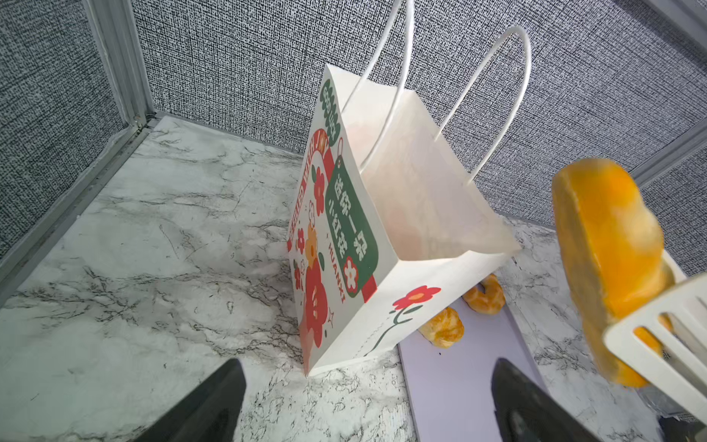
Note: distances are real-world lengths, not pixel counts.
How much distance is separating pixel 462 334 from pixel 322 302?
248 millimetres

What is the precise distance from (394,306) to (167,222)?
35.5 centimetres

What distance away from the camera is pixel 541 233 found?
731mm

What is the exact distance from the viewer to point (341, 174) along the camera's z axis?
0.199 meters

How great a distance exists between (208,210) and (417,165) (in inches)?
12.92

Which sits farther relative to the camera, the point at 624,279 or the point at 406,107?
the point at 406,107

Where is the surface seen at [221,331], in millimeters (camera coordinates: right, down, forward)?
(-162, 128, 317)

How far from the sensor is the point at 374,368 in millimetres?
350

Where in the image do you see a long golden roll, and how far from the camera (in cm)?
[605,239], 11.0 cm

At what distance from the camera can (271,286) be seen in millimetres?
370

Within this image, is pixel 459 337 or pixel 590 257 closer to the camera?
pixel 590 257

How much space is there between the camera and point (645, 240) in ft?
0.349

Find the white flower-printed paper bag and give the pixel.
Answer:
(385,231)

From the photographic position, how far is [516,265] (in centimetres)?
59.9

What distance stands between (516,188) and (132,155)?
2.850 feet

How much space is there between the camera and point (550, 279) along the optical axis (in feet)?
2.017

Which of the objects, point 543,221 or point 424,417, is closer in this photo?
point 424,417

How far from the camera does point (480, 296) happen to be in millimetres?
459

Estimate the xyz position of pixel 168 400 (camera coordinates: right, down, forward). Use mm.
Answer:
(-189, 173, 264)
